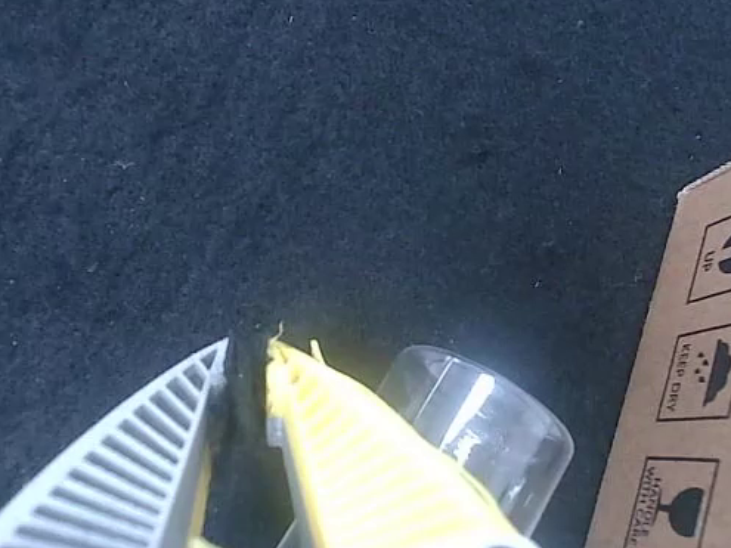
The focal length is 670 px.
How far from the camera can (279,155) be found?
0.581 feet

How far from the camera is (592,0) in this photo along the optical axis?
0.215 m

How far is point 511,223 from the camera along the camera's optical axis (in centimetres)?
18.8

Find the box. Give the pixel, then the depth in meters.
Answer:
(721, 426), 0.139 meters

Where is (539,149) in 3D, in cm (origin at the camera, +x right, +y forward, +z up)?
(5.0, 19.7, 3.5)

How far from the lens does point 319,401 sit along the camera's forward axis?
119mm

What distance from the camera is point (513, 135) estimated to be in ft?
0.644

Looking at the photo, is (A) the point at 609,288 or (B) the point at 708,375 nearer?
(B) the point at 708,375

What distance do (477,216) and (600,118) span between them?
0.051m

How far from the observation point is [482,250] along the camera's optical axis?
7.25 inches

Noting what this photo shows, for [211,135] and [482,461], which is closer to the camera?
[482,461]

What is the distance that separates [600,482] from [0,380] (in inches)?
5.78

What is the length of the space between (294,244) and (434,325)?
0.042 meters

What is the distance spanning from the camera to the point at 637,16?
0.217 meters

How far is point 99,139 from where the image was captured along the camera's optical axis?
166 millimetres

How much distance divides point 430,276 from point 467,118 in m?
0.049

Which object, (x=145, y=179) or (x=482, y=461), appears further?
(x=145, y=179)

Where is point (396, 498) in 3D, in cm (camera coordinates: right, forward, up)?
(0.4, 9.3, -3.1)
